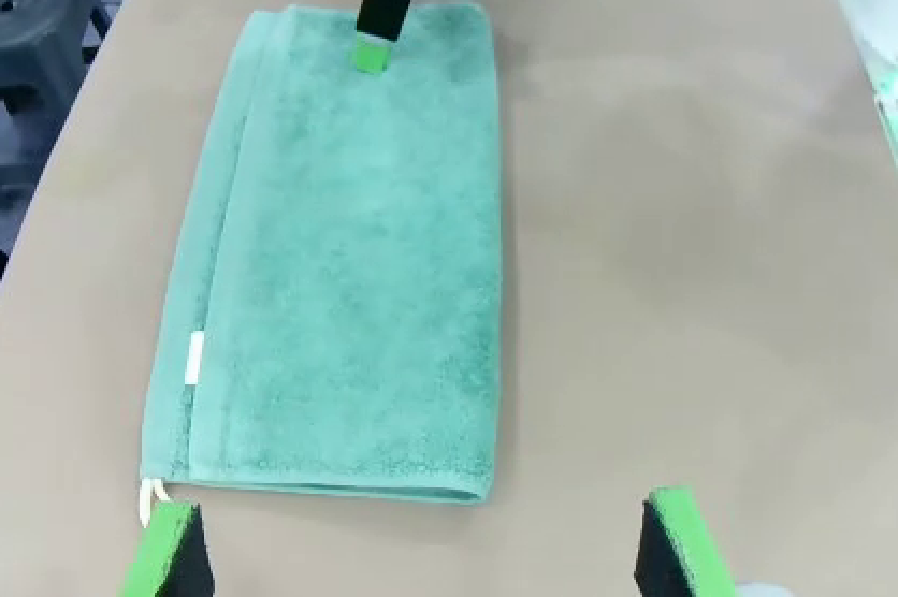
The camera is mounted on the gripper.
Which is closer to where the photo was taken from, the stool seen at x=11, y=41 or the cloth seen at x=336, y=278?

The cloth, I think.

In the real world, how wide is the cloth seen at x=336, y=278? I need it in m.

Around 0.185 metres, I'd say.

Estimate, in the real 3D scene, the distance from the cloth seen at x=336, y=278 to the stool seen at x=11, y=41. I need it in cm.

About 106.6 centimetres.

